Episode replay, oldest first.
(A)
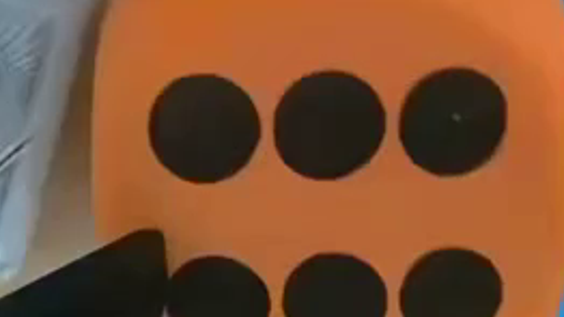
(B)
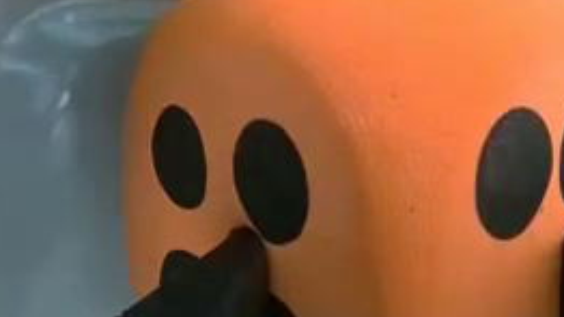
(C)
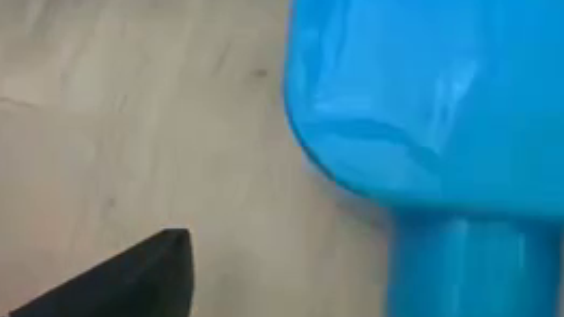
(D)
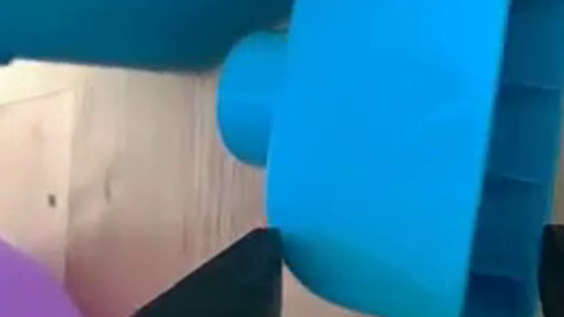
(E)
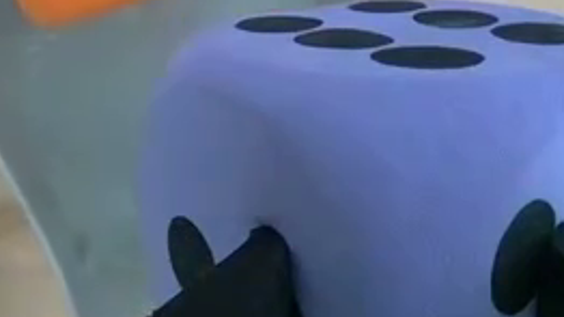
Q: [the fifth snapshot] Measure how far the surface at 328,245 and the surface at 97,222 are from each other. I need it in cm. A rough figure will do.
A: about 19 centimeters
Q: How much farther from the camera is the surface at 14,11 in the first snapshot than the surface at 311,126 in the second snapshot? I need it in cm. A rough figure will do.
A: 6 centimeters
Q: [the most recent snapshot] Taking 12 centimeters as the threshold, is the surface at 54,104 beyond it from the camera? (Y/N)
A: Y
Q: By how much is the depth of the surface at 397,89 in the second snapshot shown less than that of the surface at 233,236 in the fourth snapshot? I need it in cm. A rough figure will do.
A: 7 centimeters
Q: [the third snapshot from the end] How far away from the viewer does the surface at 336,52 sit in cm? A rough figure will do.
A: about 9 centimeters
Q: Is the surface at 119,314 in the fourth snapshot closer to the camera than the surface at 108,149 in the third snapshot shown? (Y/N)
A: N
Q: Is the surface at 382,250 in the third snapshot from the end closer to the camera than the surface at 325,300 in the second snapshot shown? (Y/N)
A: N
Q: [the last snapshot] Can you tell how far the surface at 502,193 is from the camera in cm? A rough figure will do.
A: about 9 centimeters
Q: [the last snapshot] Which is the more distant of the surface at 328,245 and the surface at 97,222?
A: the surface at 97,222
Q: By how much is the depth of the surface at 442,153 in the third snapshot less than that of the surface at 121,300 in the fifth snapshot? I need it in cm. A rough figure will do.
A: 18 centimeters
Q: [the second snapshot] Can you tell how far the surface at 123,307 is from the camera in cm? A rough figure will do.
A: about 16 centimeters
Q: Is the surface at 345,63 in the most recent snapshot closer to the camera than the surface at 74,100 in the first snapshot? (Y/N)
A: Y
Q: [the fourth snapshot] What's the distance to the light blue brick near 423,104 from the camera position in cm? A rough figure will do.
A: about 10 centimeters
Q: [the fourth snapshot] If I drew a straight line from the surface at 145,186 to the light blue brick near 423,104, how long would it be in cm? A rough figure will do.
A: about 10 centimeters
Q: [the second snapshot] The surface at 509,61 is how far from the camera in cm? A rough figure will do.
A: about 9 centimeters
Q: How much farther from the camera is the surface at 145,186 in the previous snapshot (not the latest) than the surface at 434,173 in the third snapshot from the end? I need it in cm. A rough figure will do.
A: 9 centimeters
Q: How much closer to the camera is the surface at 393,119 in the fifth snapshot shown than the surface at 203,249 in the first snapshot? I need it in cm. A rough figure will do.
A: 2 centimeters
